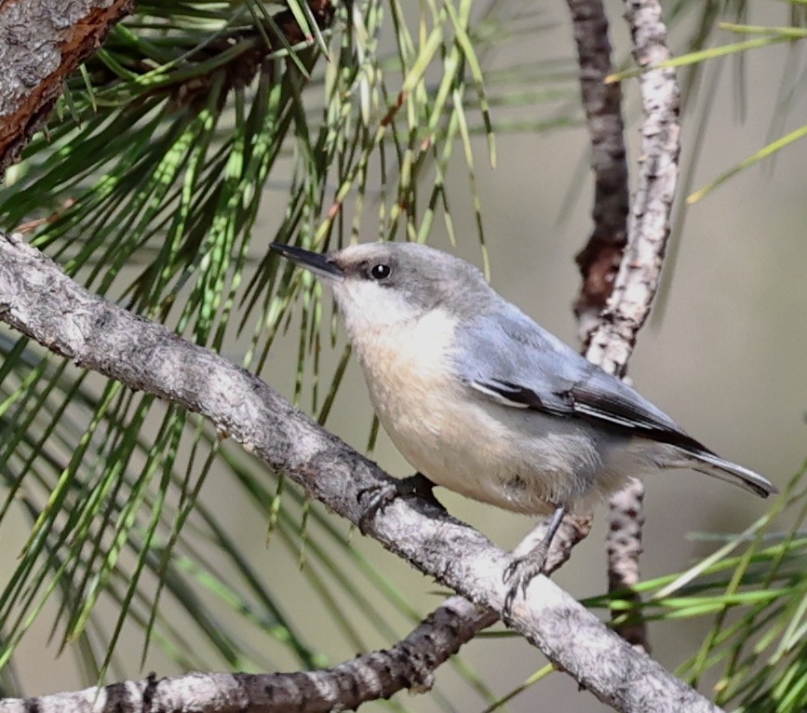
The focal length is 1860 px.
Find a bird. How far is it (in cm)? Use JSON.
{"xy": [495, 395], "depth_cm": 33.3}
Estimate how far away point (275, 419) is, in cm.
26.9
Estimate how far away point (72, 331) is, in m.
0.261
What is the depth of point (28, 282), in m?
0.261
